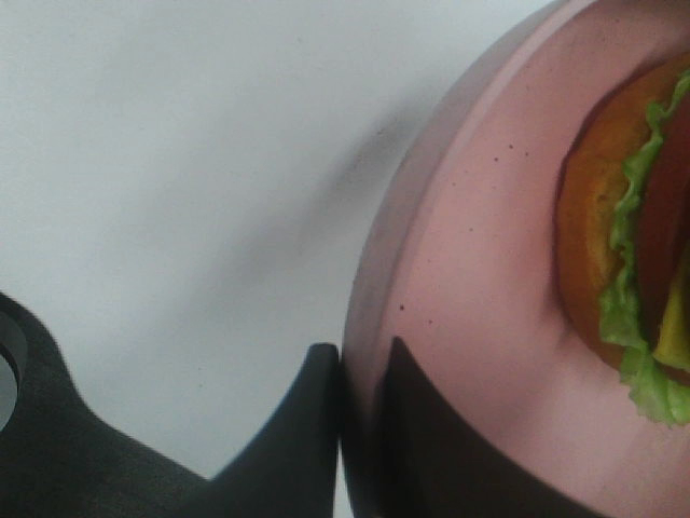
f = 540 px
The pink plate at x=464, y=271 lies at roughly 12.9 cm from the camera.
The point at x=319, y=472 and the point at x=356, y=411 are 2.7 cm apart.
Measured from the camera, the point at x=482, y=48 sits behind the point at x=319, y=472 by 22.7 cm.
